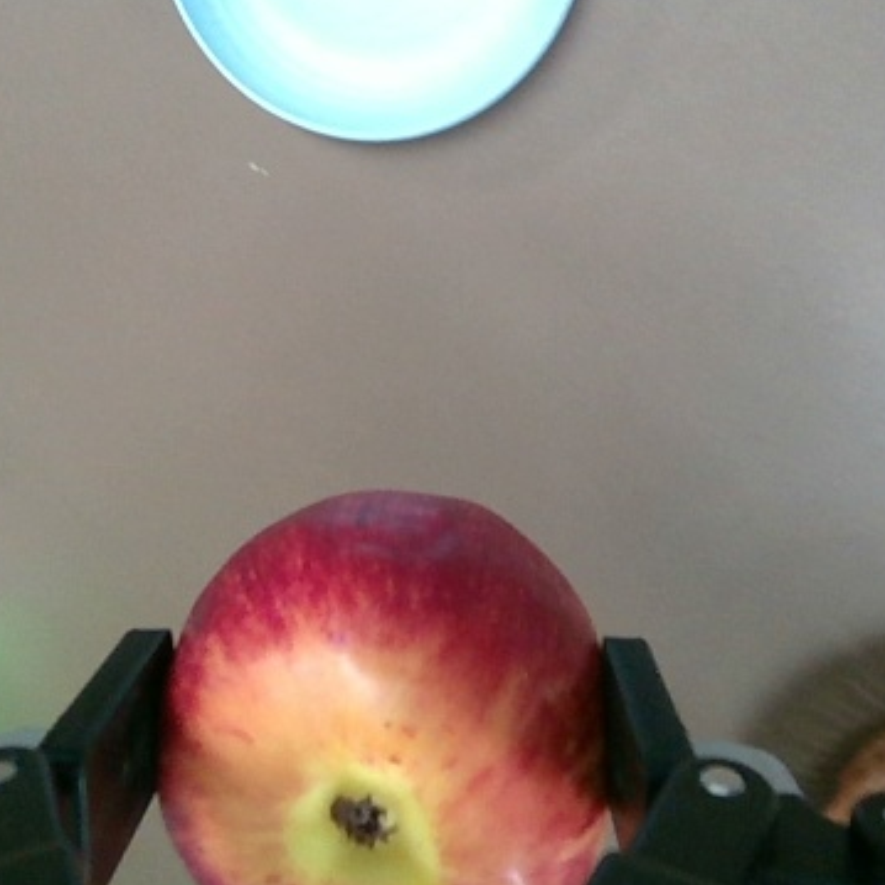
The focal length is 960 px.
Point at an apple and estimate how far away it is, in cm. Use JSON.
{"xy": [380, 750], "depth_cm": 12.0}
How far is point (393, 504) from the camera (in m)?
0.146
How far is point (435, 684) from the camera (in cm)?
12.3
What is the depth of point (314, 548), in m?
0.137
